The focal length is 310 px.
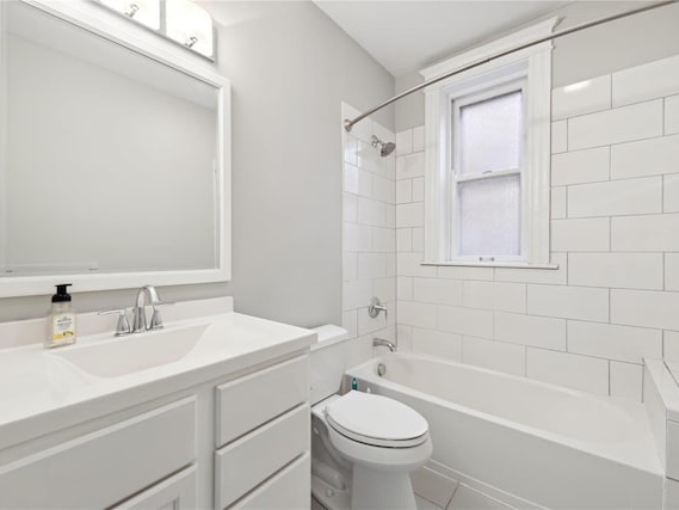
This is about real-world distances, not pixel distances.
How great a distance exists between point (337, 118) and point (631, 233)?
1.65m

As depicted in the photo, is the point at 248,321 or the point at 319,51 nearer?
the point at 248,321

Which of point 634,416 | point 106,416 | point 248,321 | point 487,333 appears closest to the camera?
point 106,416

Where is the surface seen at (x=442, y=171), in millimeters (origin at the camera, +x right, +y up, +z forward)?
(714, 583, 2158)

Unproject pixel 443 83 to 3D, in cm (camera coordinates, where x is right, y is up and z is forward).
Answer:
(71, 117, 211)

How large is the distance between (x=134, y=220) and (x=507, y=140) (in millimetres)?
2145

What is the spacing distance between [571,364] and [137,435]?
2.00 metres

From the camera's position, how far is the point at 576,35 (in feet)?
5.47

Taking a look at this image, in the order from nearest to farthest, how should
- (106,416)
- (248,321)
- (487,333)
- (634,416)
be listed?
(106,416)
(248,321)
(634,416)
(487,333)

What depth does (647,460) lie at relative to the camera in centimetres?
111

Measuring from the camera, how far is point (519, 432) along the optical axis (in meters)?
1.32

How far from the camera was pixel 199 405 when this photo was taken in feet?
2.21

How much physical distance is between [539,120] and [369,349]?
1.72 m

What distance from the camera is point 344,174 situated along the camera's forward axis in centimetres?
188

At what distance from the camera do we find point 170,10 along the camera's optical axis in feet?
3.59

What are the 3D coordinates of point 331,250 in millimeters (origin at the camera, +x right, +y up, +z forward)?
(-50, 28, 1795)

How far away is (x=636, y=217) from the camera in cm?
152

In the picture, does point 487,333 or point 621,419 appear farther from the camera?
point 487,333

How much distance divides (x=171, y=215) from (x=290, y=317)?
72cm

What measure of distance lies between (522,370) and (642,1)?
6.59 feet

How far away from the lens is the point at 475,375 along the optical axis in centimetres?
194

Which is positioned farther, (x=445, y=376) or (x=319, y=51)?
(x=445, y=376)

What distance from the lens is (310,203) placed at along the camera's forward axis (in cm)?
167
